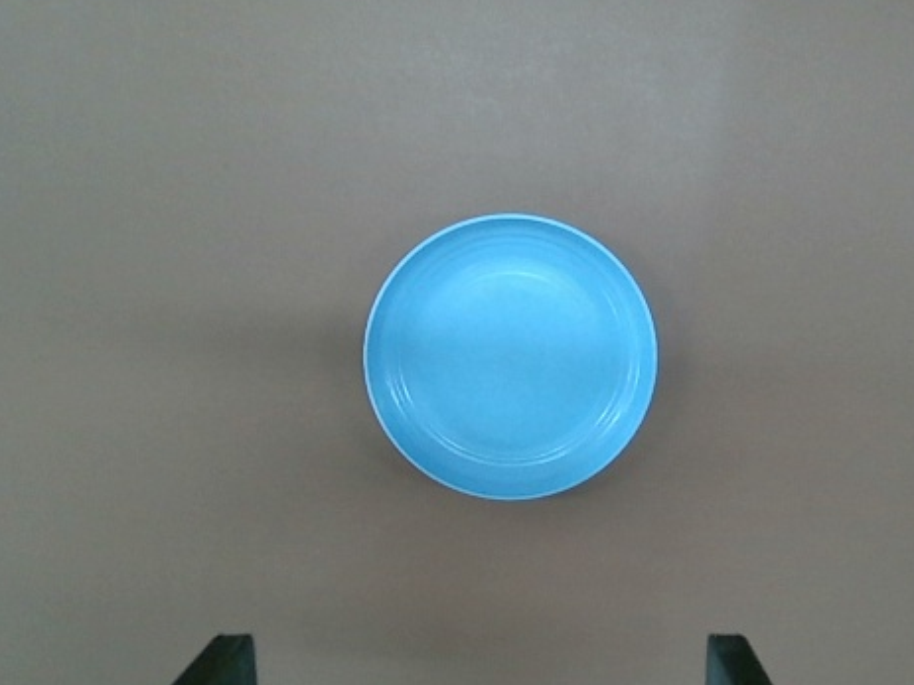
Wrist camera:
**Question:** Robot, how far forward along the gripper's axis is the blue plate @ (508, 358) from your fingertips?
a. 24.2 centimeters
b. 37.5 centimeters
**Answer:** b. 37.5 centimeters

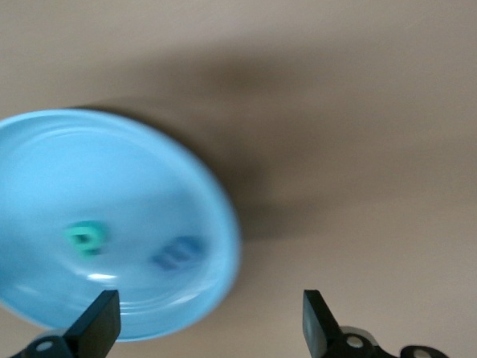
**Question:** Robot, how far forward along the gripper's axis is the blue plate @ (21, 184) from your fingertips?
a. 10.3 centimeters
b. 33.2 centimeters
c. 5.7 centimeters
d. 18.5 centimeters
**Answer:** c. 5.7 centimeters

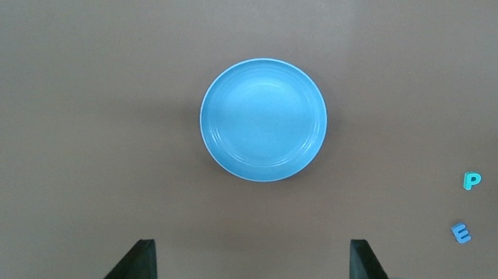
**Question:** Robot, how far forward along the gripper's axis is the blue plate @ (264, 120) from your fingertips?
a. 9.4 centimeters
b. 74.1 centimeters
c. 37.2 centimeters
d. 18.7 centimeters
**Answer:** c. 37.2 centimeters

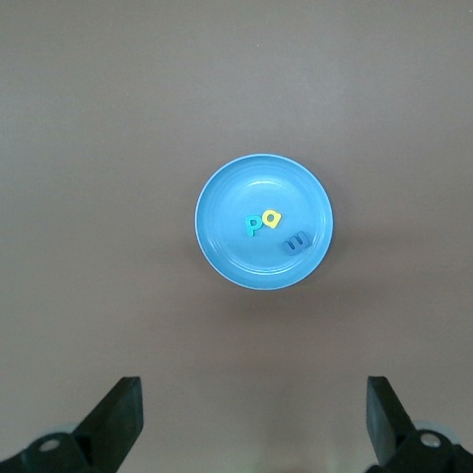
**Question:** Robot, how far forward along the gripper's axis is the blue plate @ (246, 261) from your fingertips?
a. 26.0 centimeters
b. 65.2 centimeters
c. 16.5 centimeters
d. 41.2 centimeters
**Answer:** d. 41.2 centimeters

